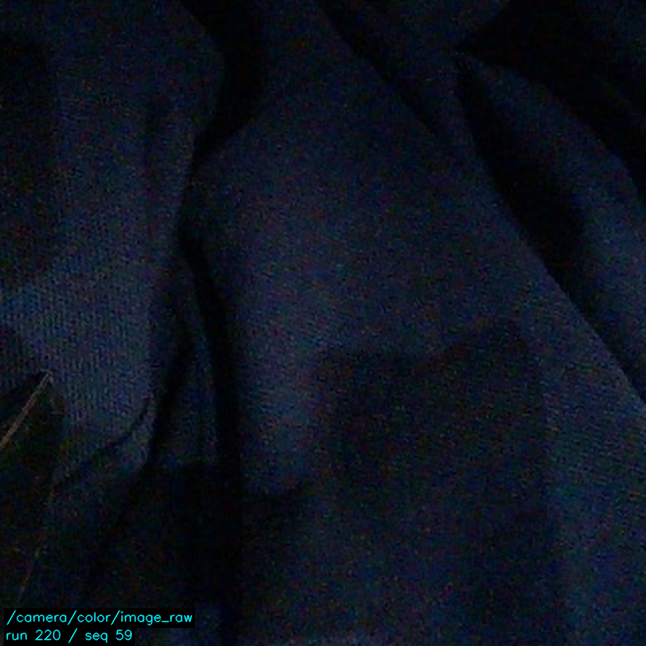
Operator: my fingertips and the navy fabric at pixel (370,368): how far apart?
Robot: 3.3 cm
